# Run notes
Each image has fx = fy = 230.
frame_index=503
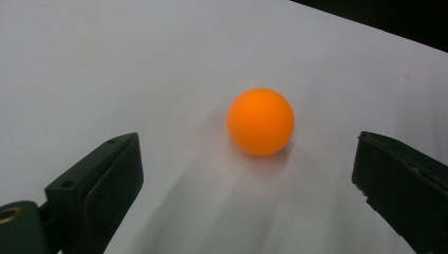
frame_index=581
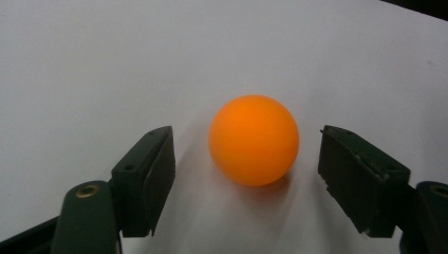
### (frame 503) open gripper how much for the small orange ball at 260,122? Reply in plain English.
It's about 3.7 cm across.

